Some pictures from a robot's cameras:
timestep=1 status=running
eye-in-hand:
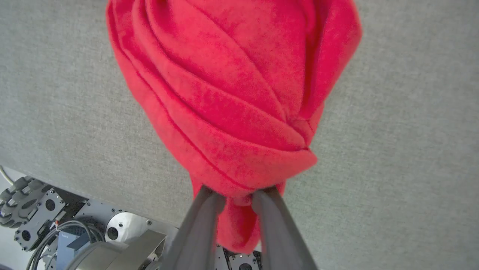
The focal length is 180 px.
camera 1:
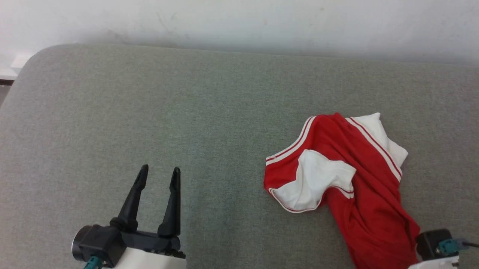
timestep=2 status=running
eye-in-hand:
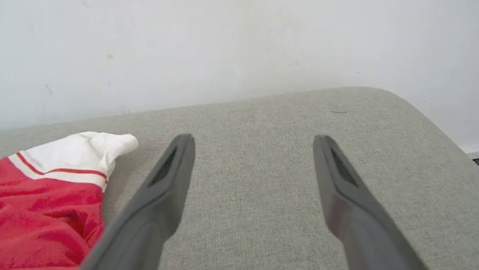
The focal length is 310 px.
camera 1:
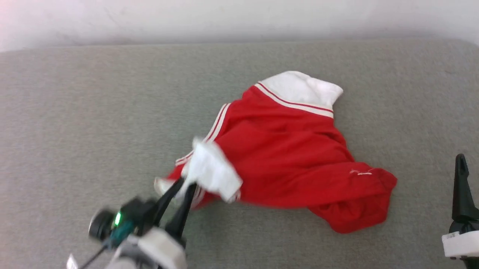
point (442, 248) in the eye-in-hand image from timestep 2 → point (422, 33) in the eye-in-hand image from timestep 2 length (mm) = 418
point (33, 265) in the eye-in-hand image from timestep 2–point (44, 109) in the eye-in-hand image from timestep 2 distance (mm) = 454
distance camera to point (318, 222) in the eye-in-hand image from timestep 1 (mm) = 132
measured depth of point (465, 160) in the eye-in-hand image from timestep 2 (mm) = 326
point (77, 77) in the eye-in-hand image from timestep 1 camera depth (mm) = 126
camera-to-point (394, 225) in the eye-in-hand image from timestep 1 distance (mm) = 125
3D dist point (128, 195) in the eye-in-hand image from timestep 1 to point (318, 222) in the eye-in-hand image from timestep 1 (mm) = 148
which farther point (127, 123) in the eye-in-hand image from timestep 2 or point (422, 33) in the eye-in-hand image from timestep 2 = point (422, 33) in the eye-in-hand image from timestep 2
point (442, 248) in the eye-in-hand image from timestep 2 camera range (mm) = 241
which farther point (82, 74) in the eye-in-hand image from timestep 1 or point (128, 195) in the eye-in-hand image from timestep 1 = point (128, 195) in the eye-in-hand image from timestep 1
